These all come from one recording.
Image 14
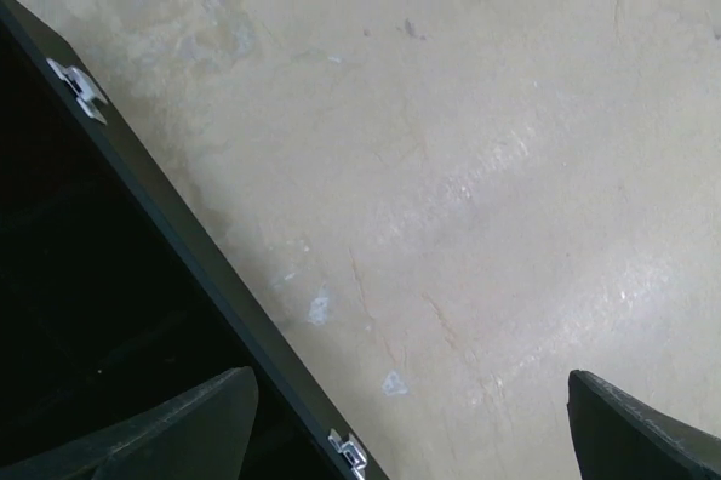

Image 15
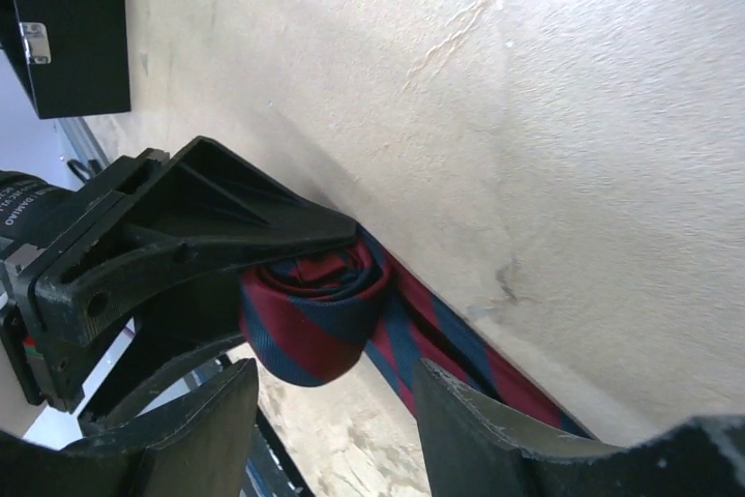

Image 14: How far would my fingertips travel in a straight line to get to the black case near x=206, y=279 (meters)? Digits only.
0.153
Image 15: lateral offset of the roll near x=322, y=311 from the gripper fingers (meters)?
0.004 left
